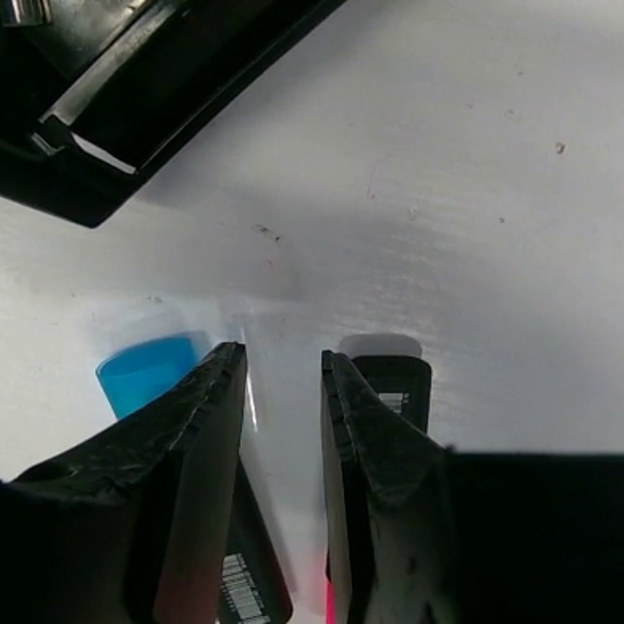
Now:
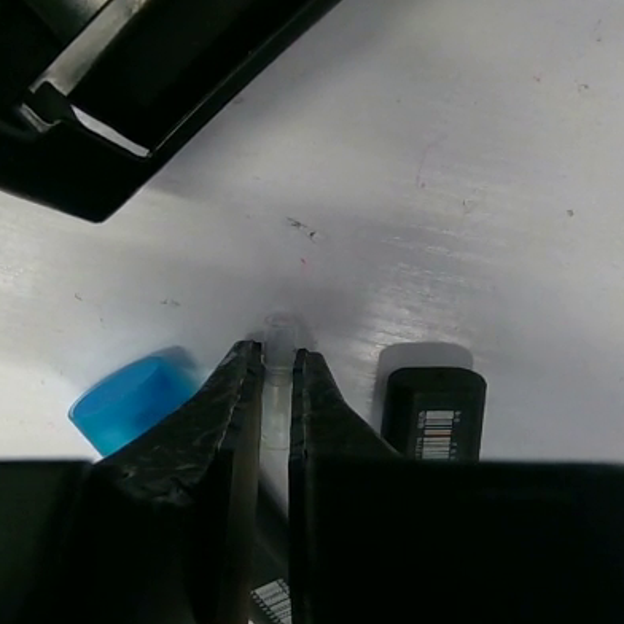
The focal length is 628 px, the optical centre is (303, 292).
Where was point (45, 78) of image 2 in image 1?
[52, 112]
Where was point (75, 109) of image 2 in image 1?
[75, 136]
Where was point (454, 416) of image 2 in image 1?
[403, 397]
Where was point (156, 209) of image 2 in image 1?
[141, 216]
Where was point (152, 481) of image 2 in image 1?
on the gripper
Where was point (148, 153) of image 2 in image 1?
[135, 171]
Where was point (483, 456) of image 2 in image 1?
[432, 435]
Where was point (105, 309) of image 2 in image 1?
[96, 304]
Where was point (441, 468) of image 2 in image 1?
on the gripper
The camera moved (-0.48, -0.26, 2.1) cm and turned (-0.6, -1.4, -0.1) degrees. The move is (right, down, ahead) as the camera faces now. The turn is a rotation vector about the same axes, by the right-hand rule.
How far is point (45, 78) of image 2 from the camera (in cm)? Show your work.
In image 1: (52, 112)
Lens distortion: small
Corrected for the turn = (52, 112) rotated by (0.6, 1.4, 0.1) degrees = (69, 106)
Parallax in y = 106 − 78 = 28 px
Pixels from centre = 106 − 292 = -186 px
Depth = (focal length × move down − pixels from centre × move ahead) ÷ parallax = (628 × (-0.26) − (-186) × 2.1) ÷ 28 = (-163.28 − (-390.6)) ÷ 28 = 227.32 ÷ 28 = 8.1 cm
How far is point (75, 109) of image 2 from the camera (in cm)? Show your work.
In image 1: (75, 136)
Lens distortion: small
Corrected for the turn = (75, 136) rotated by (0.6, 1.4, 0.1) degrees = (92, 130)
Parallax in y = 130 − 109 = 21 px
Pixels from centre = 130 − 292 = -162 px
Depth = (focal length × move down − pixels from centre × move ahead) ÷ parallax = (628 × (-0.26) − (-162) × 2.1) ÷ 21 = (-163.28 − (-340.2)) ÷ 21 = 176.92 ÷ 21 = 8.4 cm
